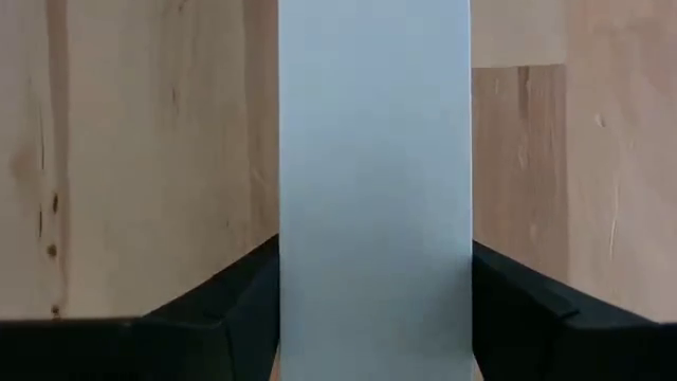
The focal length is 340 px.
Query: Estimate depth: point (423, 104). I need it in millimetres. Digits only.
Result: 84
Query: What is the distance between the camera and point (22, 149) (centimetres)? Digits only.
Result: 15.2
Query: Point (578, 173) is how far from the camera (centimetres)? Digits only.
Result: 13.8
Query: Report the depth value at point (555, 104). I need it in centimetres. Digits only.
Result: 13.8
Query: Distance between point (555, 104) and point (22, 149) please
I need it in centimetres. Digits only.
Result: 23.0
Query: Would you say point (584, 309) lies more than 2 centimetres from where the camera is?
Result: yes
